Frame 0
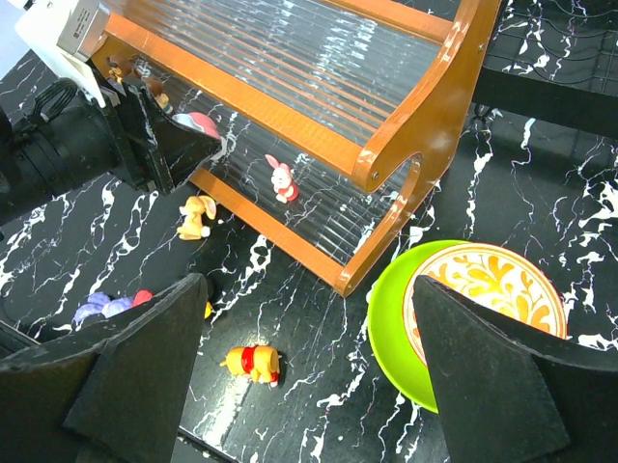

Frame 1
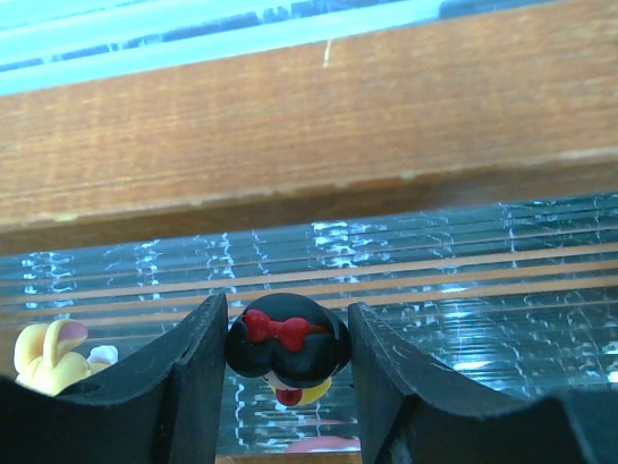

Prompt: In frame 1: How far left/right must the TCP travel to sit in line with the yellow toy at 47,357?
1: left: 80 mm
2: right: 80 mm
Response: 1

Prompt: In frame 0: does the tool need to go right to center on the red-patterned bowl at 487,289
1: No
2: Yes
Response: 2

